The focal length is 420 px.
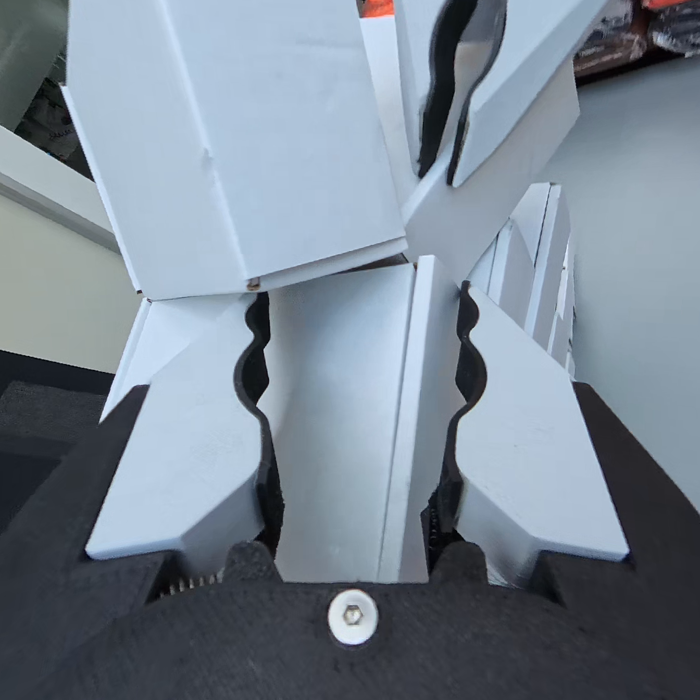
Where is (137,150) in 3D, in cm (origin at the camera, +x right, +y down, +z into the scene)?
(-6.9, -6.6, 13.6)

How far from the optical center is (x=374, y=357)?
0.126 m

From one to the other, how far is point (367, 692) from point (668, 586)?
4.2 cm

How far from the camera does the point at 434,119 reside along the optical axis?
0.403 ft

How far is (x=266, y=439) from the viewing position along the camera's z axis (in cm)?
8.0

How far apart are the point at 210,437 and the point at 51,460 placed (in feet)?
2.328

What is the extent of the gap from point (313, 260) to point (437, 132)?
0.063 metres

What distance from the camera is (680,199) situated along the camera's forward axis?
1.399ft

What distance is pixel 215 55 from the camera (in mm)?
90

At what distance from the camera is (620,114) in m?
0.490

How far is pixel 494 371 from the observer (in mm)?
93

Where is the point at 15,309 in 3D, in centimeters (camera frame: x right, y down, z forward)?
(-136.6, -18.0, 176.9)

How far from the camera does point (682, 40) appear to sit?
43.5 cm

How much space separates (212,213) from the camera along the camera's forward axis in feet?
0.328

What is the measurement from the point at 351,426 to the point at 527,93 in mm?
105

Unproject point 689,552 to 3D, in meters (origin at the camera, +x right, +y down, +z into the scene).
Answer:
(0.049, 0.029, 0.060)
